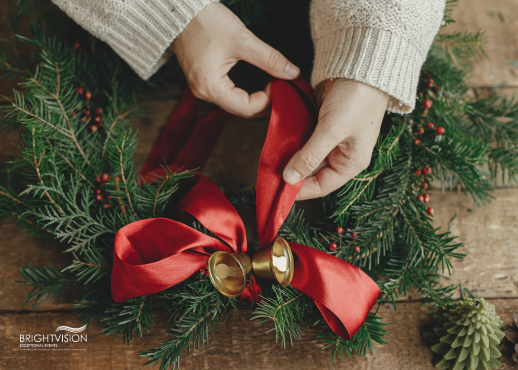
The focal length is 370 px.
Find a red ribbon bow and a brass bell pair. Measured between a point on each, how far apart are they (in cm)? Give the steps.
Red ribbon bow: at (192, 247), depth: about 35.3 cm
Brass bell pair: at (243, 267), depth: about 35.0 cm
Gap in the image plane: about 5.2 cm
Depth gap = 35.3 - 35.0 = 0.3 cm
Total distance = sqrt(gap in the image plane^2 + depth gap^2) = sqrt(5.2^2 + 0.3^2) = 5.2 cm
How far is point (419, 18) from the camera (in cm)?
34.8
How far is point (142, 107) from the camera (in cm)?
50.8
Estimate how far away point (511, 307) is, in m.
0.43
